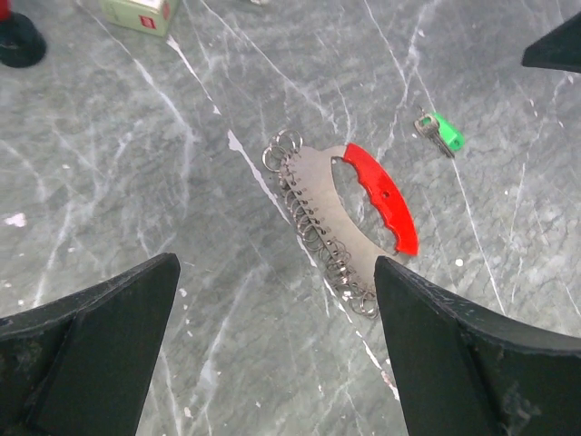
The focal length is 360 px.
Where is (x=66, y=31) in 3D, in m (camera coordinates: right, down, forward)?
(-0.204, -0.173, 0.322)

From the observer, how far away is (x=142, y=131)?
0.999ft

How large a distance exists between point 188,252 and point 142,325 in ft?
0.527

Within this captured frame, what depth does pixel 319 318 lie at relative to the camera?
280 mm

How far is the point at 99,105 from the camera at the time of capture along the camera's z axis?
0.304 metres

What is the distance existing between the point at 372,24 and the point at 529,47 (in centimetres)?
17.3

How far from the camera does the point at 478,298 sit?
31.0cm

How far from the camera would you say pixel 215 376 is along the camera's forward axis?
0.833ft

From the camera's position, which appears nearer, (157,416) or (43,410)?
(43,410)

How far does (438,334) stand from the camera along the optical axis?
0.095 metres

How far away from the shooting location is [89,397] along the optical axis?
88 millimetres

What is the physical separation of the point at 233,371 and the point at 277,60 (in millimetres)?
288

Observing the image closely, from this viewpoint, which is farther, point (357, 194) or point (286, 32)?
point (286, 32)

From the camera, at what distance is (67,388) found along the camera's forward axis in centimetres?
7.9

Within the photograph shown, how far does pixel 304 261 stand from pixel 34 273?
200 millimetres

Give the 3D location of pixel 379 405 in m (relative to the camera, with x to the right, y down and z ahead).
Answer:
(0.068, 0.140, 0.267)

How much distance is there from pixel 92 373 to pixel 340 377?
0.707 feet

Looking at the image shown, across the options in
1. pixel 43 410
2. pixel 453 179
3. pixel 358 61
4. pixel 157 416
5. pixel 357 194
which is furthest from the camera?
pixel 358 61

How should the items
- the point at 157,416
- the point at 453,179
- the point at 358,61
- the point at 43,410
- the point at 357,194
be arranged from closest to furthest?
the point at 43,410 < the point at 157,416 < the point at 357,194 < the point at 453,179 < the point at 358,61

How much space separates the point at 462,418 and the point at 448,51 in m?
0.423

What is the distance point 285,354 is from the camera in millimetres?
267

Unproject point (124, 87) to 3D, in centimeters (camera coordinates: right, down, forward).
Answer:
(-14.7, -11.8, 31.5)

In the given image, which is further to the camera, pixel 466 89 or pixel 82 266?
pixel 466 89
